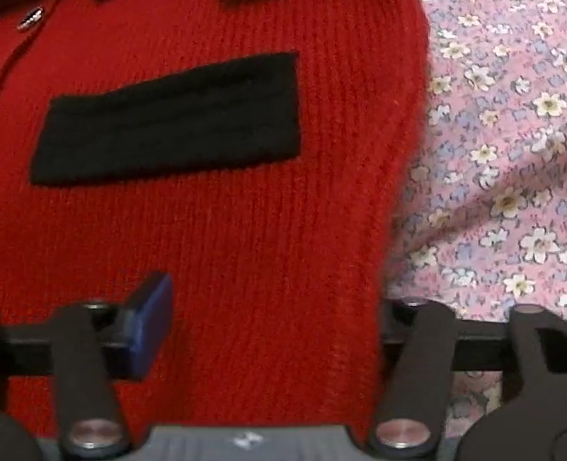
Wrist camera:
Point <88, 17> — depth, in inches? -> About 10.4 inches
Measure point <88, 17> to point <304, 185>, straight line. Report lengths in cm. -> About 18.0 centimetres
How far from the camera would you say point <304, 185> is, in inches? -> About 6.9 inches
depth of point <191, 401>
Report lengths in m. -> About 0.153 metres
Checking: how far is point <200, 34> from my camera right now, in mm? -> About 223 millimetres
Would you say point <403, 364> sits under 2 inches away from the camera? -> No
